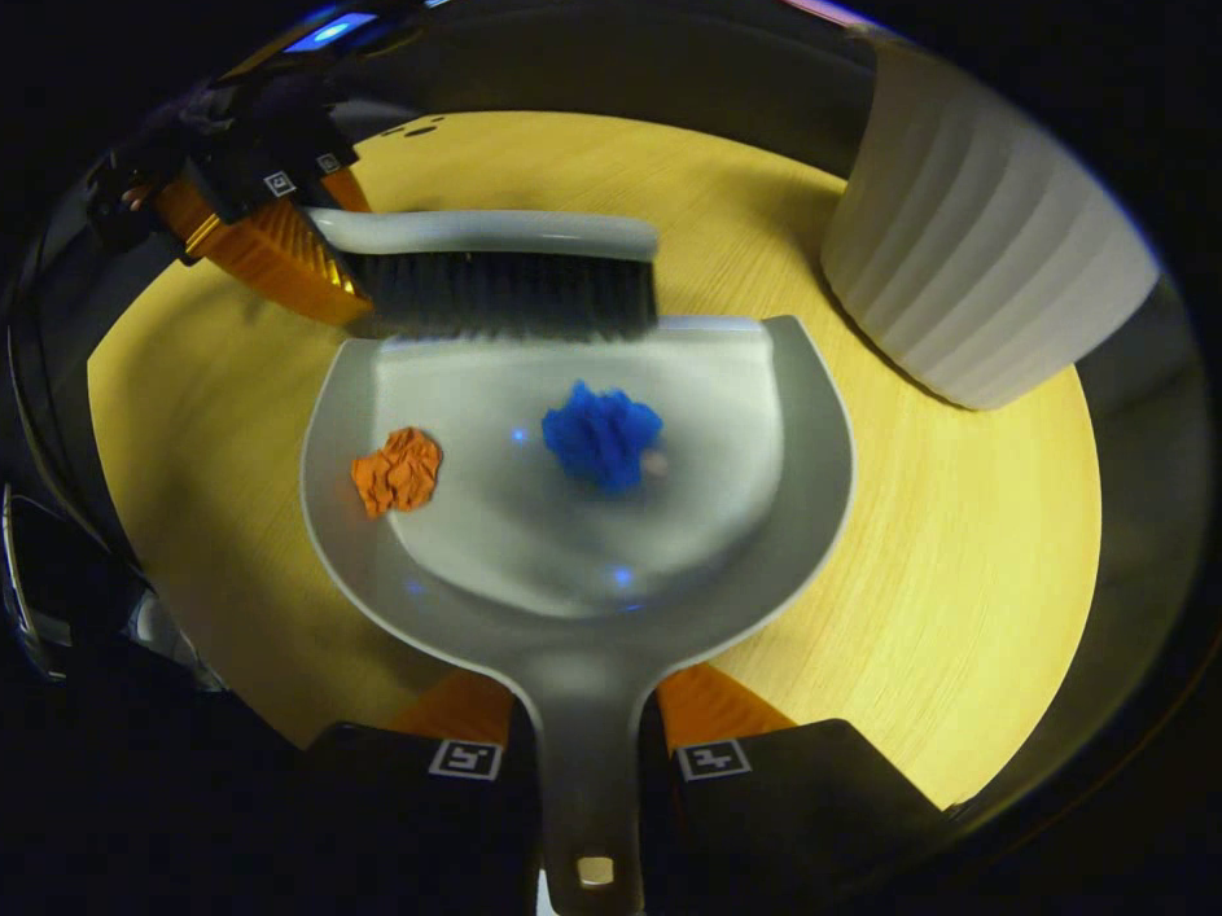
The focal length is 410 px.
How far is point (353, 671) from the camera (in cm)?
12.8
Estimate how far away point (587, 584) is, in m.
0.142
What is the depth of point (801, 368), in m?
0.148
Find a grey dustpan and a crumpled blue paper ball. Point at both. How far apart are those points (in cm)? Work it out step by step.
Grey dustpan: pixel (585, 566), depth ~ 14.5 cm
Crumpled blue paper ball: pixel (601, 432), depth ~ 15.5 cm
Gap in the image plane ~ 5.6 cm
Depth gap = 15.5 - 14.5 = 1.0 cm
Distance = sqrt(gap in the image plane**2 + depth gap**2) = sqrt(5.6**2 + 1.0**2) = 5.7 cm
